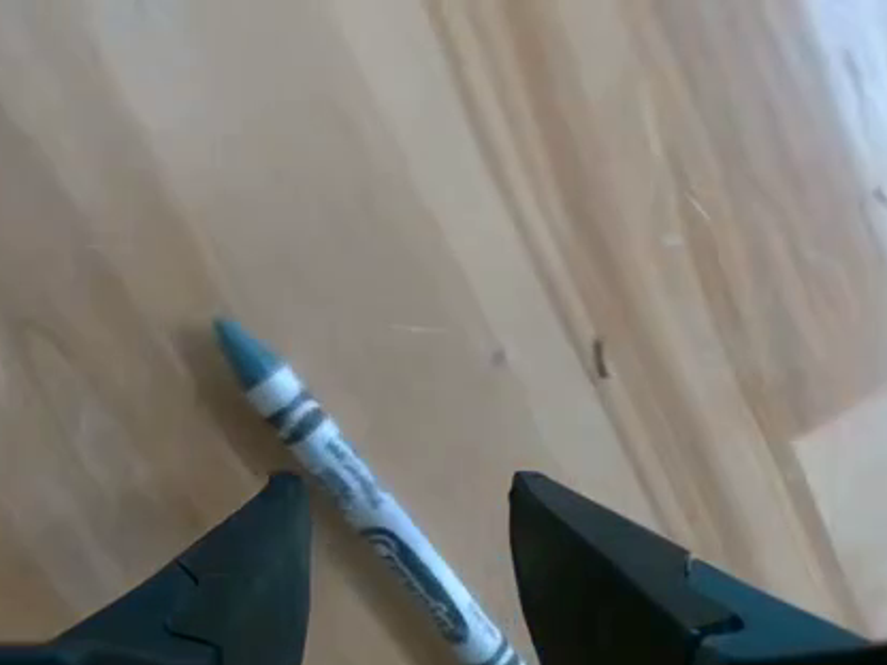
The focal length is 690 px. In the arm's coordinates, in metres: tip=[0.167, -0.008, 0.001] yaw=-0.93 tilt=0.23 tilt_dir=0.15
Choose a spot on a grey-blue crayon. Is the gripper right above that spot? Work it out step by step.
Grey-blue crayon: pixel (372, 516)
Going straight down, the gripper lands at: (404, 468)
Error right in the image ≈ -0.006 m
Error up in the image ≈ -0.007 m
Image right, in the arm's axes = (cos(yaw), sin(yaw)) = (cos(-0.93), sin(-0.93)) = (0.598, -0.802)
Image up, in the arm's axes = (-sin(yaw), cos(yaw)) = (0.802, 0.598)
Move = error right × image right + error up × image up = -0.006 × (0.598, -0.802) + (-0.007) × (0.802, 0.598) = (-0.009, 0.001) m
New position = tip + move = (0.167, -0.008) + (-0.009, 0.001) = (0.158, -0.007) m
Length of the move = √((-0.009)² + 0.001²) = 0.009 m
Lined up (within 0.02 m)? 0.009 < 0.02, so yes
